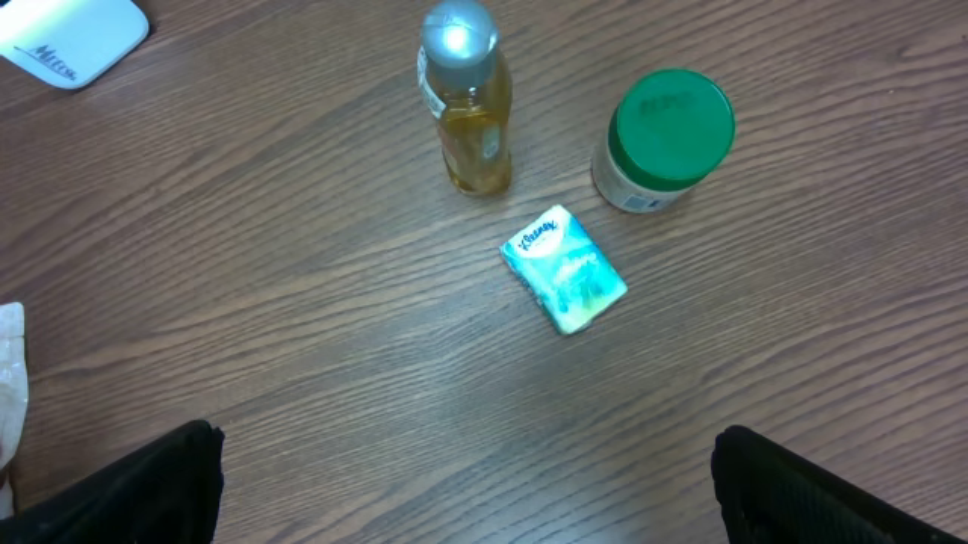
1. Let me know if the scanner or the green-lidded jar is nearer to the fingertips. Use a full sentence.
Of the scanner and the green-lidded jar, the one with less distance to the fingertips is the green-lidded jar.
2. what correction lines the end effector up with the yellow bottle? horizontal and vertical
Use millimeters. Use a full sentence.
The horizontal and vertical correction to target the yellow bottle is 8 mm left and 47 mm up.
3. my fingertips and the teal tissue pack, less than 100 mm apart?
No.
